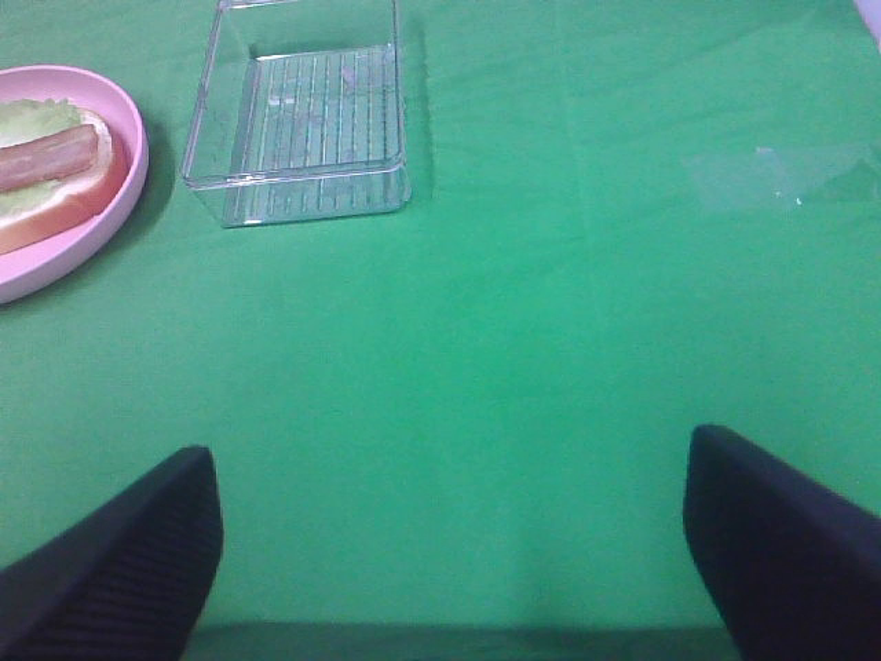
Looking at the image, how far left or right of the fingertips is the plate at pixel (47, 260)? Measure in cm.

22.1 cm left.

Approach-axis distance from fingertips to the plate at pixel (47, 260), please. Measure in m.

0.287 m.

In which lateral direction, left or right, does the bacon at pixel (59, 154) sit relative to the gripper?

Left.

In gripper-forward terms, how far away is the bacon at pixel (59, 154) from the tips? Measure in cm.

35.5 cm.

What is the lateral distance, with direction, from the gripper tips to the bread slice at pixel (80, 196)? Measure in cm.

22.1 cm left.

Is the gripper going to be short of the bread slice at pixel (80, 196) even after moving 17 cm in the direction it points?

Yes.

